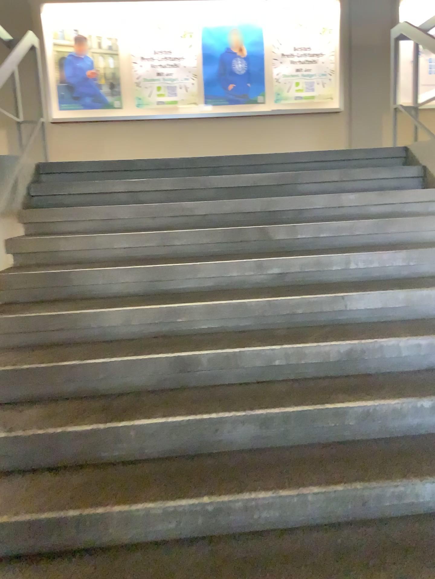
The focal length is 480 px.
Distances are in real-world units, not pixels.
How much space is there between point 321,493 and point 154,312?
3.78 ft

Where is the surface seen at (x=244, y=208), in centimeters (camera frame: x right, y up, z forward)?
(18, 49, 313)

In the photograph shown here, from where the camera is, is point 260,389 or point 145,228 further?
point 145,228

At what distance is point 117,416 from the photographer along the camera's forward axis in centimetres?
191

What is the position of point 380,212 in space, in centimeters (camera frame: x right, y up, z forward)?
(103, 44, 303)

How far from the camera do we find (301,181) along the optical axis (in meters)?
3.37

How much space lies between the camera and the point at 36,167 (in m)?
3.54

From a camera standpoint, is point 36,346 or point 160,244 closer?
point 36,346

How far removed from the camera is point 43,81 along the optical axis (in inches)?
138

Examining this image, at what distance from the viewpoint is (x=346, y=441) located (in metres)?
1.93

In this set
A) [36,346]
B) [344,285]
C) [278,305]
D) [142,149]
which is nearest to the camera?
[36,346]

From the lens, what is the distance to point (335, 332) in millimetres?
2328

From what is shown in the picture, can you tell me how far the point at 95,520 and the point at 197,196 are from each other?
7.25ft

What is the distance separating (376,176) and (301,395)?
2029mm

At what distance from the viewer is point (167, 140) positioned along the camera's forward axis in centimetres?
387

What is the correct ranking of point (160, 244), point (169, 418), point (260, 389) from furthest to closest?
point (160, 244) → point (260, 389) → point (169, 418)

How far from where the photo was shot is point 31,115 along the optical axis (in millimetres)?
3363

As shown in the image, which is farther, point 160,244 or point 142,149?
point 142,149

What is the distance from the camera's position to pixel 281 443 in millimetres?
1923

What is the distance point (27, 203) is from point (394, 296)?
236 centimetres

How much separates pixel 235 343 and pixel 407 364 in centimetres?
79

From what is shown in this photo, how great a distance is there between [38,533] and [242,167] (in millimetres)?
2680

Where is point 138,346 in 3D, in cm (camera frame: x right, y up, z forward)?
(-37, -29, 224)
